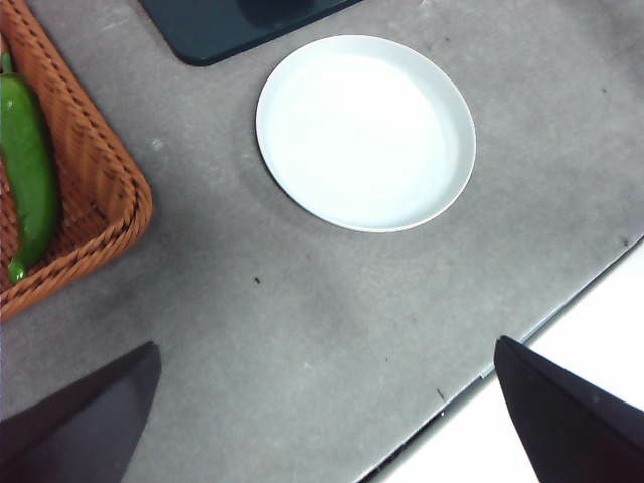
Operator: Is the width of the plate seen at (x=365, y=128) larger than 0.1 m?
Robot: yep
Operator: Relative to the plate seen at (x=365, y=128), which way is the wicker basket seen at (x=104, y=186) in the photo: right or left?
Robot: left
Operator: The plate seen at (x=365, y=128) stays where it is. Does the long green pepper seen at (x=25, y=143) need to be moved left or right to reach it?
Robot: right
